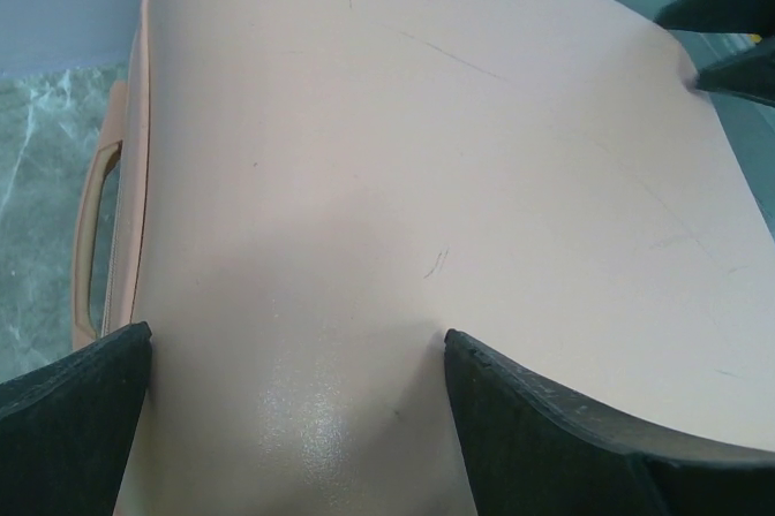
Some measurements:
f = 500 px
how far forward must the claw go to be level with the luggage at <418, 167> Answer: 7 cm
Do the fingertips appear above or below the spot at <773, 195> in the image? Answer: below
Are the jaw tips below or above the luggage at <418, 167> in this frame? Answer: below
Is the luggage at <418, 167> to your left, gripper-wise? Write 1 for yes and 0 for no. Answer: 0
